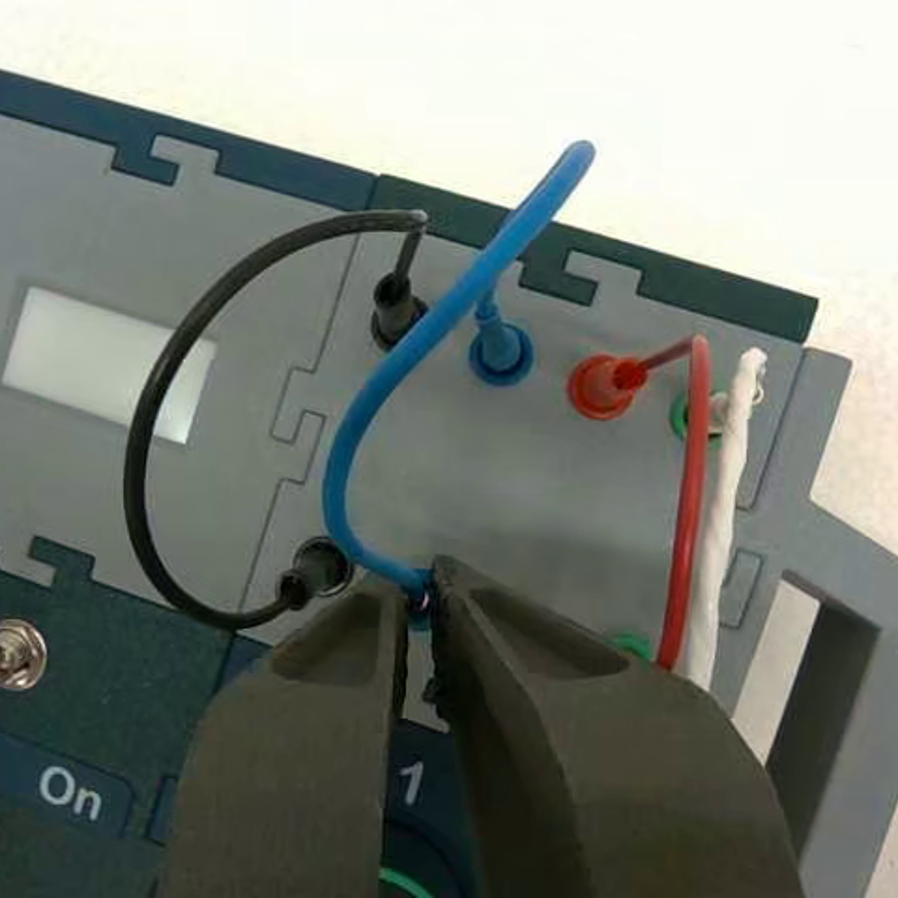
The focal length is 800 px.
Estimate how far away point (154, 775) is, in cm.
18.6
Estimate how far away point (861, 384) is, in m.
0.247
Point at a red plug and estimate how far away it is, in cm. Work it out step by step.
Pixel: (607, 382)
Endpoints: (567, 383), (636, 391)
Span in the image = √((636 - 567)² + (391 - 383)²) = 69 px
Real span ≈ 1.4 cm
Distance from the camera = focal length · real span / span in the image = 800 · 1.4 / 69 = 16.2 cm
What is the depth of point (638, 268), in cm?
17.3
